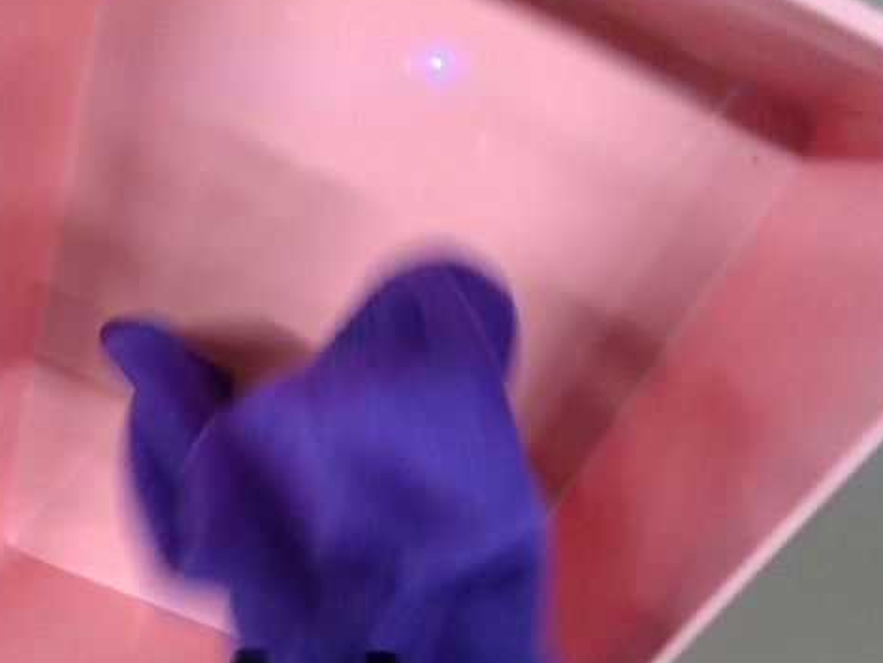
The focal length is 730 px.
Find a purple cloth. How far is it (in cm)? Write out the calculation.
Position in the image: (366, 485)
Edge pixels: (181, 579), (543, 508)
Span in pixels = √((543 - 181)² + (579 - 508)²) = 369 px
Physical span ≈ 9.6 cm
Distance = focal length × physical span / span in pixels = 730 × 9.6 / 369 = 19.0 cm
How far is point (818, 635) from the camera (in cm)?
31.5
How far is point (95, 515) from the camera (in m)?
0.326
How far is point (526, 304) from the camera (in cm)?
25.5
